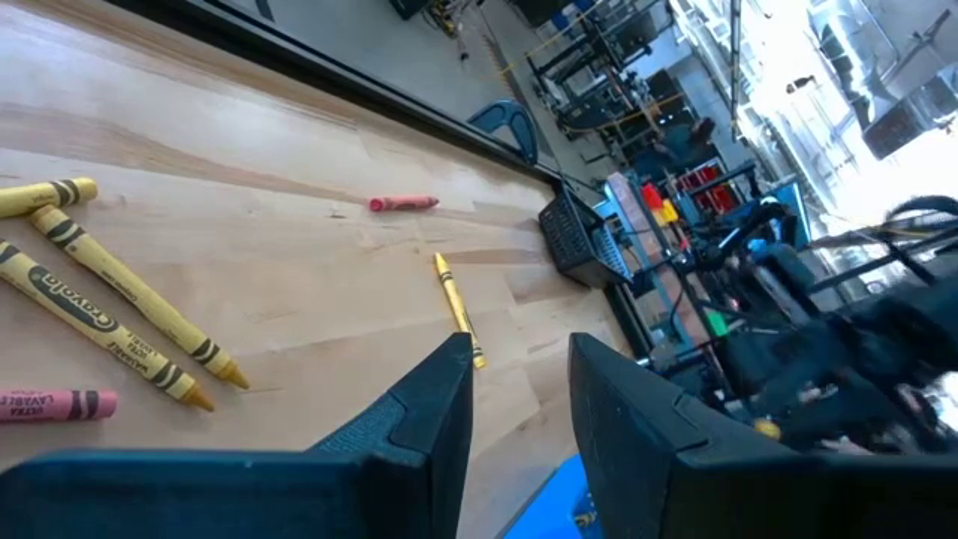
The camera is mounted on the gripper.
Operator: What is the two-direction offset between the gripper axis and the yellow crayon near (x=54, y=223)?
Robot: Slide 157 mm to the left and 15 mm up.
Operator: Quick check: fingertips to the yellow crayon near (x=54, y=223), along the approach axis, how far?
Robot: 63 mm from the fingertips.
Operator: How far up or down in the gripper frame must the TCP shift to be aligned with the pink crayon near (x=65, y=404)?
Robot: That's 30 mm down, gripper frame.
Operator: Would you need to slide right to line up with the pink crayon near (x=65, y=404)? (Y/N)
Robot: N
Operator: Forward distance along the tool axis, fingertips to the pink crayon near (x=65, y=404)?
Robot: Roughly 24 mm ahead of the tips.
